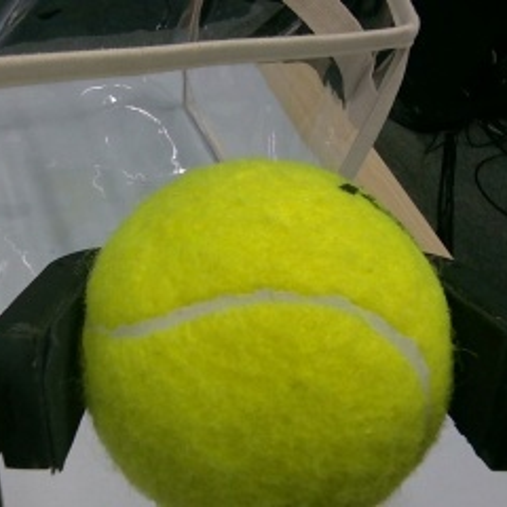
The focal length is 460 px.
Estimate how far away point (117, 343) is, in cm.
6.8
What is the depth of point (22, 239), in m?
0.343
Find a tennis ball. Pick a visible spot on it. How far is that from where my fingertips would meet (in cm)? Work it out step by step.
Where the fingertips would meet: pixel (250, 279), depth ≈ 11.2 cm
Tennis ball: pixel (267, 343), depth ≈ 6.0 cm
Ahead = object depth − fingertip depth = 6.0 − 11.2 = -5.2 cm
Right of the fingertips ≈ -0.2 cm
Down from the fingertips ≈ 0.5 cm
Distance = √(ahead² + right² + down²) = √((-5.2)² + (-0.2)² + 0.5²) = 5.2 cm
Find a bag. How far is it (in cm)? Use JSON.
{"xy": [17, 110], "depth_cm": 40.2}
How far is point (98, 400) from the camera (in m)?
0.072
